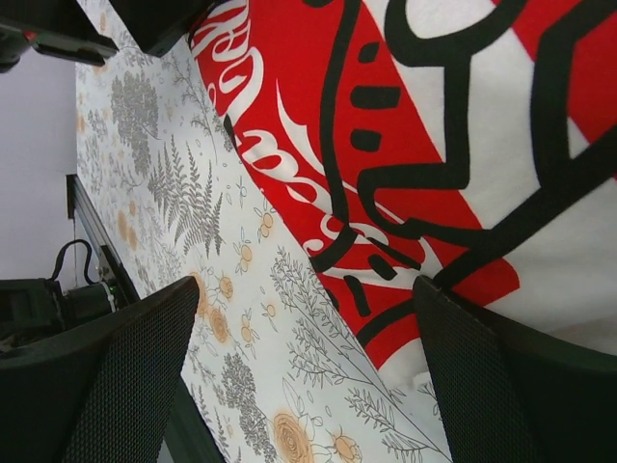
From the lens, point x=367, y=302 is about 16.8 cm away.
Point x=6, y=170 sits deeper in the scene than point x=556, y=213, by 51.8 cm.
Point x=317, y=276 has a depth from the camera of 19.1 cm.
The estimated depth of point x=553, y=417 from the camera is 6.4 cm.
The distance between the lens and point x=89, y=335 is 8.9 cm.
